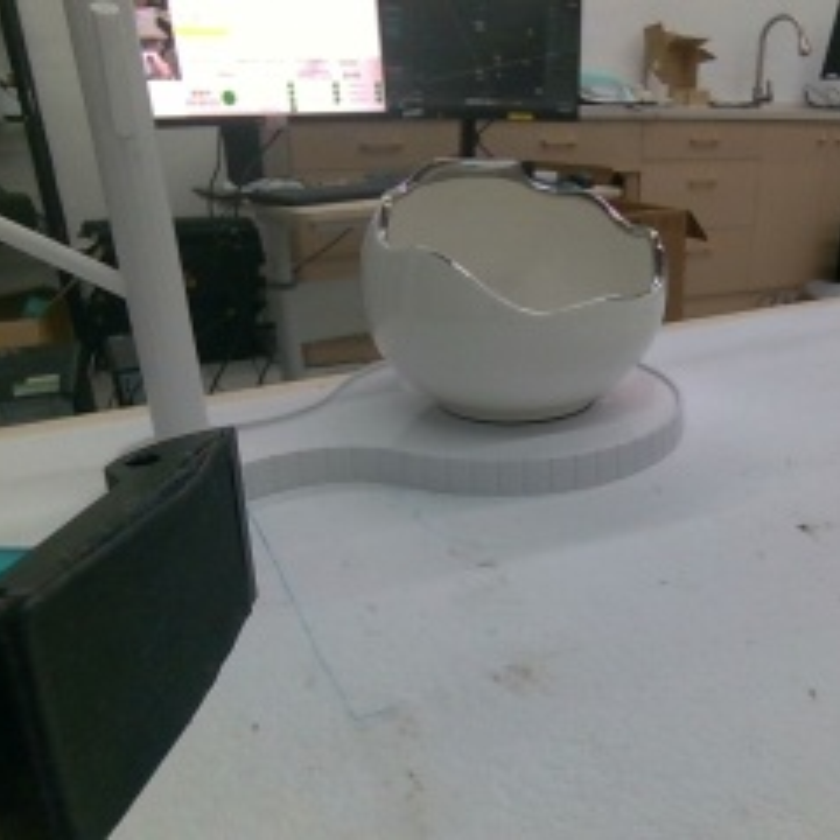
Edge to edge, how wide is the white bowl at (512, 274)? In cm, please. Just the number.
12.3
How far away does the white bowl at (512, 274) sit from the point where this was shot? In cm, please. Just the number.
37.9
